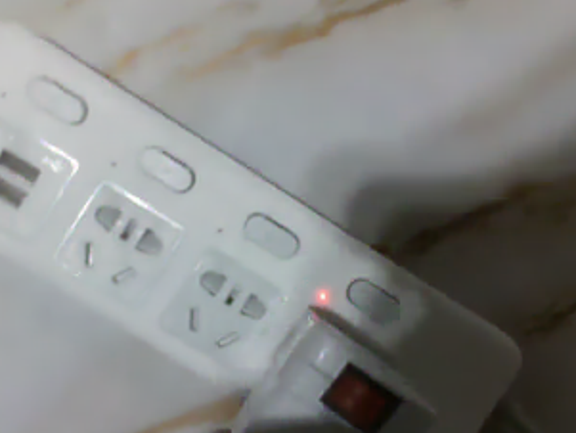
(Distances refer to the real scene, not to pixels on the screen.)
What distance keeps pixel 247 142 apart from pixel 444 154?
0.074 metres

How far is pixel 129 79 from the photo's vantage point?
31.9 centimetres

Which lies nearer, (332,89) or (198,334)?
(198,334)

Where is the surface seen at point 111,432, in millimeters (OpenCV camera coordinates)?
(-67, 82, 324)

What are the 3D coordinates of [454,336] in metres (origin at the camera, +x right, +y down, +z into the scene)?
(0.058, 0.042, 0.302)

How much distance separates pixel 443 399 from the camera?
0.990ft

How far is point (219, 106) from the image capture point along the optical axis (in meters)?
0.322

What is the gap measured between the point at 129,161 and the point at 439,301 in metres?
0.117

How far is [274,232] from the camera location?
0.293 metres

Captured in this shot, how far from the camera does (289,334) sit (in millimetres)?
282

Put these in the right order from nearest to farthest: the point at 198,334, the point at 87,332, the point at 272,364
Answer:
the point at 272,364 → the point at 198,334 → the point at 87,332

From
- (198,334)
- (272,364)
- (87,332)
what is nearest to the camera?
(272,364)

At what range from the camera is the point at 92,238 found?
0.290 m

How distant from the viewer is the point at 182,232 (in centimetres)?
29.2

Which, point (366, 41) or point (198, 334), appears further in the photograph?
point (366, 41)

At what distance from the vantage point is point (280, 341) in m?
0.294

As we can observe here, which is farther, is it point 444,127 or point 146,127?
point 444,127

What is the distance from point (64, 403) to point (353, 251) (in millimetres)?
125

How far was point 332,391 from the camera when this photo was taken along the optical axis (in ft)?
0.774

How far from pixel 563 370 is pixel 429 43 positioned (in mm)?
135

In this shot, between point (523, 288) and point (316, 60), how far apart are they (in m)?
0.117

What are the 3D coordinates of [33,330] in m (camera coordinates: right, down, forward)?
(-0.096, 0.043, 0.320)

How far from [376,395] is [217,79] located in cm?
14.0
